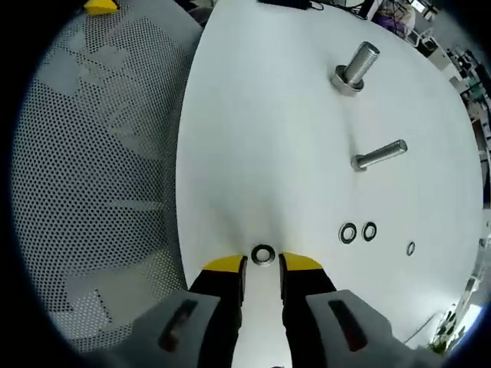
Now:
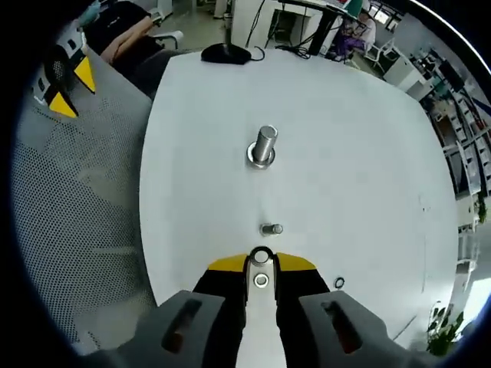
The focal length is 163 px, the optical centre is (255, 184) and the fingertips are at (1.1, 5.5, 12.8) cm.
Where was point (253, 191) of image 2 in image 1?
[343, 116]
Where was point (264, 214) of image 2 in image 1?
[357, 144]
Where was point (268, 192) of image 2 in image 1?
[358, 121]
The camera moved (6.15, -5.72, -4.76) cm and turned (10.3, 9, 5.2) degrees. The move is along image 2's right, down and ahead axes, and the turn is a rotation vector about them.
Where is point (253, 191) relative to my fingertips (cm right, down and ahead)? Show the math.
Match in image 1: (343, 116)
Lens distortion: too large to triangulate
Estimated depth ≈ 20.5 cm
Right of the camera = (x - centre x) * depth / focal length = (253 - 255) * 20.5 / 163 = -0.3 cm
Down from the camera = (y - centre y) * depth / focal length = (191 - 184) * 20.5 / 163 = 0.9 cm
From the fingertips = (right, down, depth) - fingertips = (-0.3, 0.9, 20.5) - (1.1, 5.5, 12.8) = (-1.4, -4.6, 7.7) cm
Is that point where the fingertips would close? no
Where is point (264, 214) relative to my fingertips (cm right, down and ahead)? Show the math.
Match in image 1: (357, 144)
Lens distortion: too large to triangulate
Estimated depth ≈ 19.9 cm
Right of the camera = (x - centre x) * depth / focal length = (264 - 255) * 19.9 / 163 = 1.1 cm
Down from the camera = (y - centre y) * depth / focal length = (214 - 184) * 19.9 / 163 = 3.7 cm
From the fingertips = (right, down, depth) - fingertips = (1.1, 3.7, 19.9) - (1.1, 5.5, 12.8) = (0.0, -1.8, 7.1) cm
Is that point where the fingertips would close? no
